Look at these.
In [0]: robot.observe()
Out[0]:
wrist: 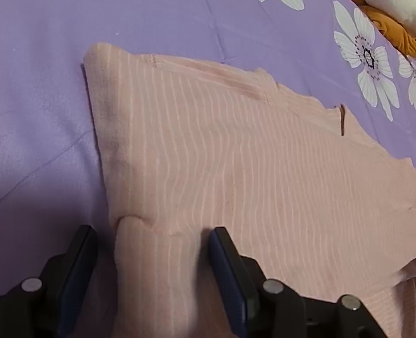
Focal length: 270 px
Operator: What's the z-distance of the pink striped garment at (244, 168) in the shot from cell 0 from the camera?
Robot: 14.5 centimetres.
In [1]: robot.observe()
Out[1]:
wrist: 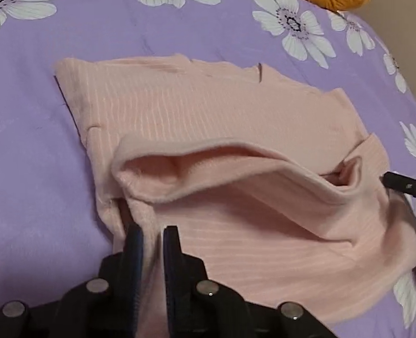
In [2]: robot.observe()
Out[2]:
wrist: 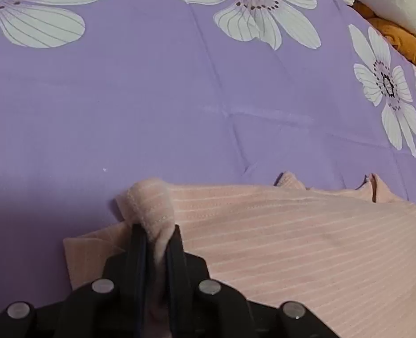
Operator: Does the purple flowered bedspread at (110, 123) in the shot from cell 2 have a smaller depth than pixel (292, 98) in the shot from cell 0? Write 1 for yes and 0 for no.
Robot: 1
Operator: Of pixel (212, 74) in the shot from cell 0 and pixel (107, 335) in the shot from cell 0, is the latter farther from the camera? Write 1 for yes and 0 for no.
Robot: 0
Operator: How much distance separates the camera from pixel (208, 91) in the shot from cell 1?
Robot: 25.3 centimetres.
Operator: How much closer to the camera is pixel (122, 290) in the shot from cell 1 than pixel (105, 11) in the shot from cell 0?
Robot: 9.0 centimetres.
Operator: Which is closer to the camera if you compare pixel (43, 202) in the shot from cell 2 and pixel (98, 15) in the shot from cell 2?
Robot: Pixel (43, 202) in the shot from cell 2.
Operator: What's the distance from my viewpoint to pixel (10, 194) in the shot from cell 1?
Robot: 13.6 centimetres.
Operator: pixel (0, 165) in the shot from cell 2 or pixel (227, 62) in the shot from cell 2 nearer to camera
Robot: Pixel (0, 165) in the shot from cell 2.
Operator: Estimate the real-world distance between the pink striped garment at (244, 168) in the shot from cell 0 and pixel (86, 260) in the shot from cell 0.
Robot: 9.2 centimetres.
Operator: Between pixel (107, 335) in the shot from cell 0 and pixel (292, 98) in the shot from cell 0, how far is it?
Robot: 21.0 centimetres.
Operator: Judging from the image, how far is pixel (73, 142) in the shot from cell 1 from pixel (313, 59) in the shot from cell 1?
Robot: 47.1 centimetres.
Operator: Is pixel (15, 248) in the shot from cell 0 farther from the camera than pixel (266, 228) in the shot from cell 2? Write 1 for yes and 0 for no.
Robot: 0
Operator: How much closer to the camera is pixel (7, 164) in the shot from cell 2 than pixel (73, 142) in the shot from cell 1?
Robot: 7.2 centimetres.
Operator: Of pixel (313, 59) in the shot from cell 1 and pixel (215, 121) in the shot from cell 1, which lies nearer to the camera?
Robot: Pixel (215, 121) in the shot from cell 1.
